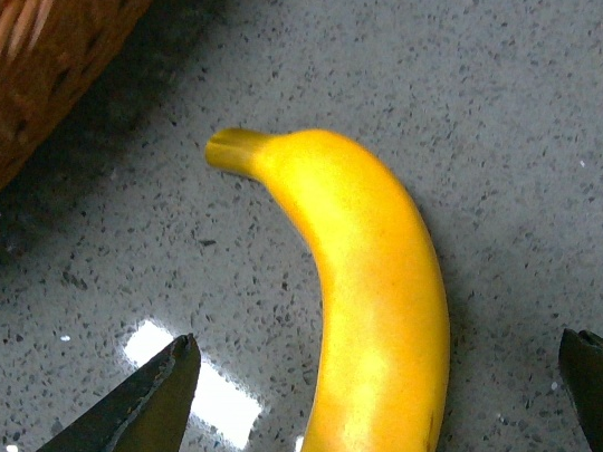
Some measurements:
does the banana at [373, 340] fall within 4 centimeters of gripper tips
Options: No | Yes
Yes
